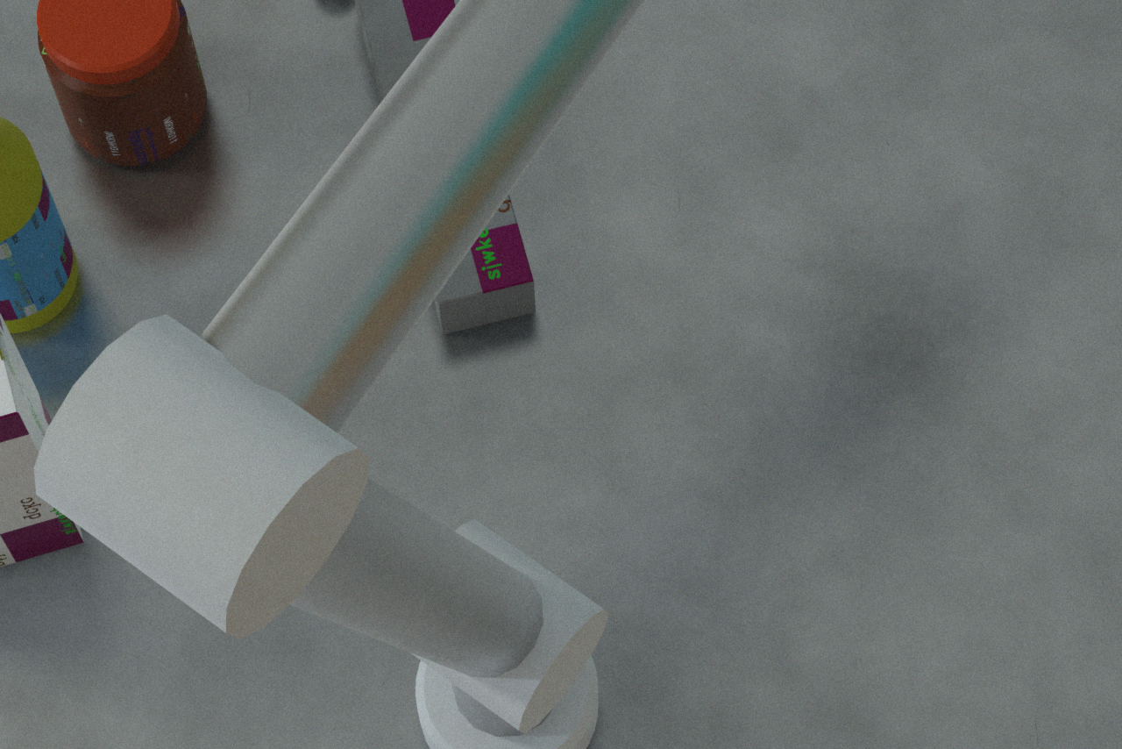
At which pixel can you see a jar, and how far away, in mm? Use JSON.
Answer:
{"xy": [124, 75], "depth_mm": 1318}

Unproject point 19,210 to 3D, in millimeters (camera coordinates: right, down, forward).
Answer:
(-247, -75, 1269)

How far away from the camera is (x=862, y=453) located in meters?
1.330

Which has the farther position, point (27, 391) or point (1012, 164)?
point (1012, 164)

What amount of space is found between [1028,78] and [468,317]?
31.3 centimetres

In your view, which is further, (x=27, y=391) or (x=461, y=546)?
(x=27, y=391)

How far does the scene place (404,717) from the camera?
1.282 metres

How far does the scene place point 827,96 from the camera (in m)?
1.408

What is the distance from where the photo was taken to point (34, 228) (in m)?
1.293

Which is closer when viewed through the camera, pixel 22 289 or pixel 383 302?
pixel 383 302

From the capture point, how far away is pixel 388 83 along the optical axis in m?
1.374

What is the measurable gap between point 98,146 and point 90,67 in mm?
75

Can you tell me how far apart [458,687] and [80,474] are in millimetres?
476

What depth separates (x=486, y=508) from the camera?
1.322 metres

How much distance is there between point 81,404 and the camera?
74.9cm

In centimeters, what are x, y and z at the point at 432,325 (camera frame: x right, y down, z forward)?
(-6.3, -2.4, 136.1)

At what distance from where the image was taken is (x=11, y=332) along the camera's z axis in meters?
1.363

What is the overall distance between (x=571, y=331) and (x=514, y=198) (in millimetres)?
78
